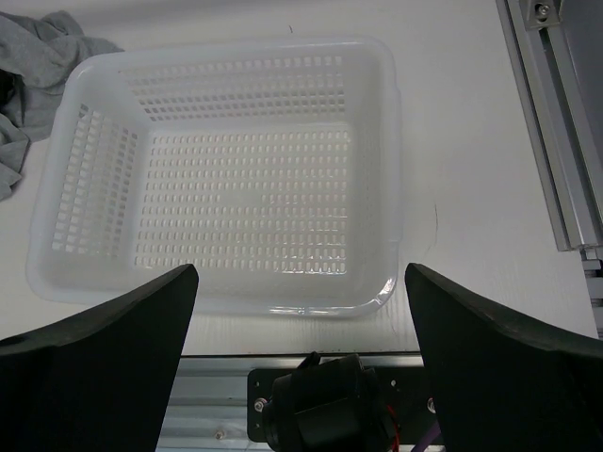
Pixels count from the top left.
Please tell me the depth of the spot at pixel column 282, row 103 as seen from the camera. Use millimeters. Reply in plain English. Measured from the camera, the spot at pixel column 282, row 103 is 427 mm away.
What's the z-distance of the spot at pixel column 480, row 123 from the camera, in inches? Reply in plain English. Seen from the camera, the spot at pixel column 480, row 123 lies at a depth of 16.5 in.
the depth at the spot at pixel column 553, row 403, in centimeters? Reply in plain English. The camera sees the spot at pixel column 553, row 403 at a depth of 6.3 cm.
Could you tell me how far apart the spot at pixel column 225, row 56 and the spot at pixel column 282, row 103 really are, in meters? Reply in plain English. A straight line from the spot at pixel column 225, row 56 to the spot at pixel column 282, row 103 would be 0.081 m long.
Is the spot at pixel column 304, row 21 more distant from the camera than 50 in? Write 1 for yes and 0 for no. 0
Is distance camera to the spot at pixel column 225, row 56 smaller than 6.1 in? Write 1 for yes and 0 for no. 0
